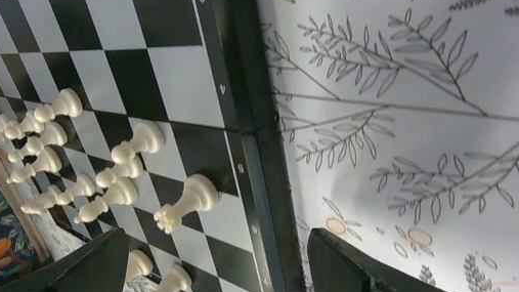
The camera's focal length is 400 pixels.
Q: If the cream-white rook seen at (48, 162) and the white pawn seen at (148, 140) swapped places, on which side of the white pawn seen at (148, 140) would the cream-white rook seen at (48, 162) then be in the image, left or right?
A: right
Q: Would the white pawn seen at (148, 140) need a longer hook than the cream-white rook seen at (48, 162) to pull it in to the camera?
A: no
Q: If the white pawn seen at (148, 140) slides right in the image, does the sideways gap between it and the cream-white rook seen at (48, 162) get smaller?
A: no
